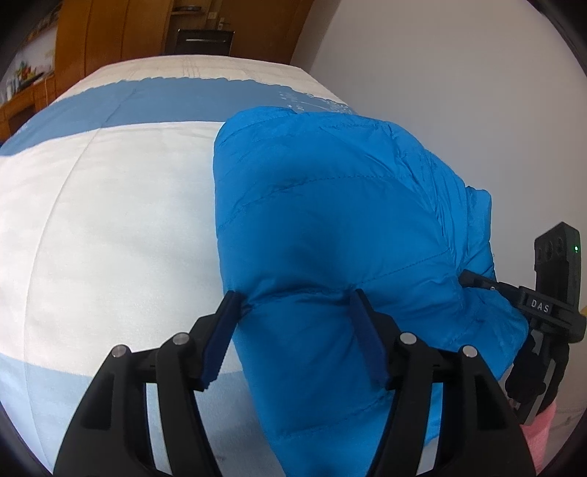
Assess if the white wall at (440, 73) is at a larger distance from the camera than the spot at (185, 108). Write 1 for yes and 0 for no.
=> 1
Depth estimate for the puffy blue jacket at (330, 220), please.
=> 13.7 cm.
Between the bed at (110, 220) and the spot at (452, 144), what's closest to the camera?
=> The bed at (110, 220).
